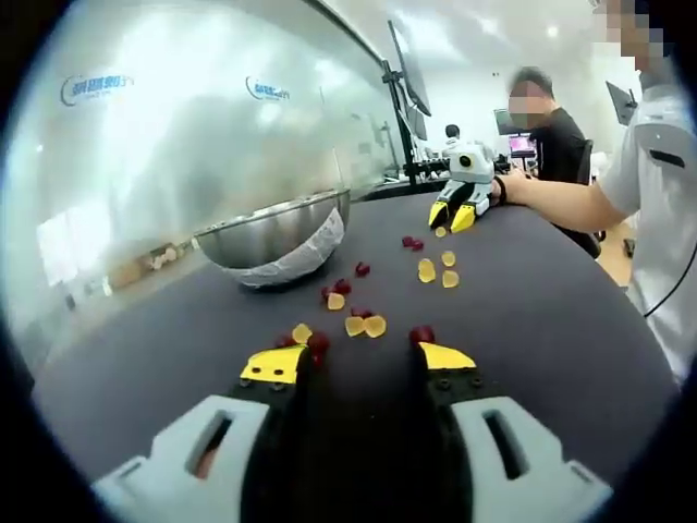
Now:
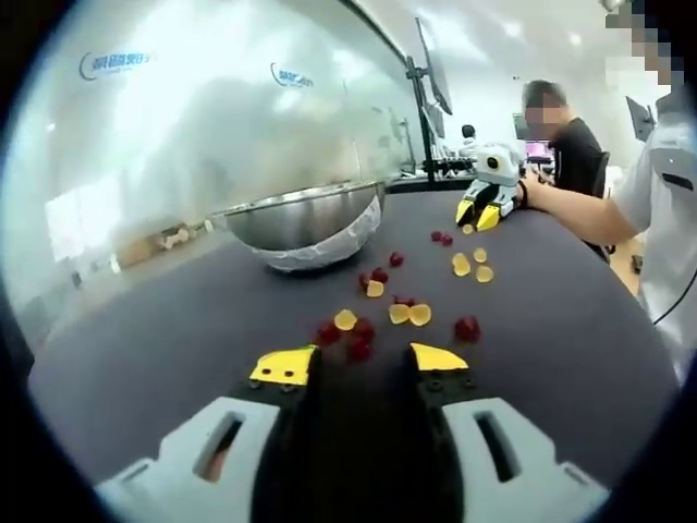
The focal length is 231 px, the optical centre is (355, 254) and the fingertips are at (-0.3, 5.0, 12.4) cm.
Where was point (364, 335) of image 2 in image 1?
[318, 348]
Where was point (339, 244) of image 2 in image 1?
[300, 258]
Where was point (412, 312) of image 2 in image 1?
[367, 324]
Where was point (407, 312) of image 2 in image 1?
[362, 324]
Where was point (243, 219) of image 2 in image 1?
[212, 239]
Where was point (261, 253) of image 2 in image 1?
[230, 271]
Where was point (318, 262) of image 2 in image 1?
[283, 276]
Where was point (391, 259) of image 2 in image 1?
[357, 270]
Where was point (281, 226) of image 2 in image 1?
[247, 243]
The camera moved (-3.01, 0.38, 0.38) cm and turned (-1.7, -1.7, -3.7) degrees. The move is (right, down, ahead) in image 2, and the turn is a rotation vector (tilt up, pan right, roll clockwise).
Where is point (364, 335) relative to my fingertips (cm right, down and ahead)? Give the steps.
In image 1: (318, 348)
Lens distortion: small
Corrected for the turn = (318, 348) rotated by (1.7, 1.7, 3.7) degrees = (320, 337)
Parallax in x = 320 - 364 = -44 px
Pixels from centre = 320 - 355 = -35 px
Depth = (focal length · move right - pixels from centre · move ahead) / parallax = (231 · (-3.01) - (-35) · 0.38) / (-44) = (-695.31 - (-13.3)) / (-44) = -682.01 / (-44) = 15.5 cm
Right of the camera ≈ 0.6 cm
Down from the camera ≈ 5.8 cm
From the fingertips = (right, down, depth) - fingertips = (0.6, 5.8, 15.5) - (-0.3, 5.0, 12.4) = (0.9, 0.8, 3.1) cm
Between the fingers? no
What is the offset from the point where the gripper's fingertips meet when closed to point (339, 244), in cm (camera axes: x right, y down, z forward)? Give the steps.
In image 1: (300, 258)
Lens distortion: small
Corrected for the turn = (300, 258) rotated by (1.7, 1.7, 3.7) degrees = (307, 248)
Parallax in x = 307 - 339 = -32 px
Pixels from centre = 307 - 355 = -48 px
Depth = (focal length · move right - pixels from centre · move ahead) / parallax = (231 · (-3.01) - (-48) · 0.38) / (-32) = (-695.31 - (-18.24)) / (-32) = -677.07 / (-32) = 21.2 cm
Right of the camera = (x - centre x) · depth / focal length = (339 - 355) · 21.2 / 231 = -1.5 cm
Down from the camera = (y - centre y) · depth / focal length = (244 - 254) · 21.2 / 231 = -0.9 cm
From the fingertips = (right, down, depth) - fingertips = (-1.5, -0.9, 21.2) - (-0.3, 5.0, 12.4) = (-1.2, -5.9, 8.8) cm
Between the fingers? no
